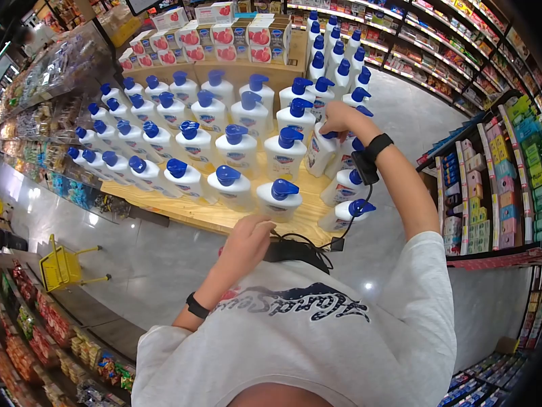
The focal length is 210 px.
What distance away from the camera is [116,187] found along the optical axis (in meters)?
0.658

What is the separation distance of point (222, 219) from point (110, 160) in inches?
15.31

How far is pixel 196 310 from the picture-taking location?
0.344m

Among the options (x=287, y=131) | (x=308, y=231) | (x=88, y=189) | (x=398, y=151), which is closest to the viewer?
(x=398, y=151)

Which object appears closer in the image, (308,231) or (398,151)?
(398,151)

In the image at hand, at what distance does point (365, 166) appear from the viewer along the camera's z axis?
0.351m

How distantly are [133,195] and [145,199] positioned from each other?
67 millimetres

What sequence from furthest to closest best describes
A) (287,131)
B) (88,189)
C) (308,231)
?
(88,189) → (308,231) → (287,131)

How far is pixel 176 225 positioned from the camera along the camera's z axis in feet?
5.008

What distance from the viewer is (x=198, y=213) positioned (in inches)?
25.03

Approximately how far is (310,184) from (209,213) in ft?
1.087

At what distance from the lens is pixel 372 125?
32.6 cm

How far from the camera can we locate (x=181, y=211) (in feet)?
2.081

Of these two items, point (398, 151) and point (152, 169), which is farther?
point (152, 169)

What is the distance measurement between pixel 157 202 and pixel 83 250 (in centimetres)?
174.5

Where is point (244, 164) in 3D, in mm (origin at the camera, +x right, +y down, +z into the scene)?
(-72, -105, 555)

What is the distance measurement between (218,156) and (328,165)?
348 mm

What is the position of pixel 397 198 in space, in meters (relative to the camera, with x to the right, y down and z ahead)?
(0.211, -0.008, 0.303)

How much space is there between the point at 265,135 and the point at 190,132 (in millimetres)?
237

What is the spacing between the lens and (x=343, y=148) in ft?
1.649

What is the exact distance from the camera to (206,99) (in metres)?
0.479

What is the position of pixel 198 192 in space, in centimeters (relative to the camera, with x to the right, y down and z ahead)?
(-19.0, -3.0, 52.8)

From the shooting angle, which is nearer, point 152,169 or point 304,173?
point 152,169
